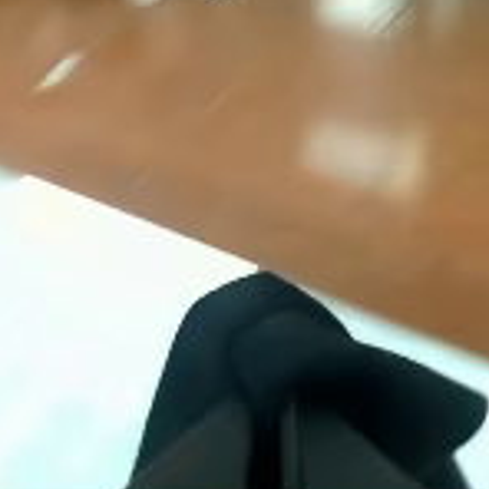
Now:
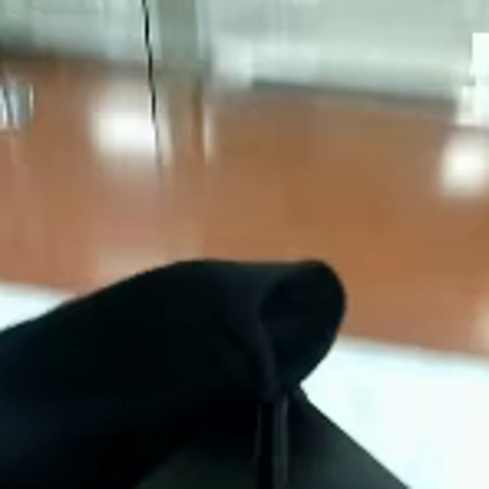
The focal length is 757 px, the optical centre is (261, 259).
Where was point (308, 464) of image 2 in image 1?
on the gripper
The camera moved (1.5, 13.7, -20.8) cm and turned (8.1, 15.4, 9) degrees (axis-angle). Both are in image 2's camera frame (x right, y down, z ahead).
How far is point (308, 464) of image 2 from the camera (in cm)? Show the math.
In image 1: it moves with the camera, so can't triangulate
Estimated depth ≈ 14.6 cm
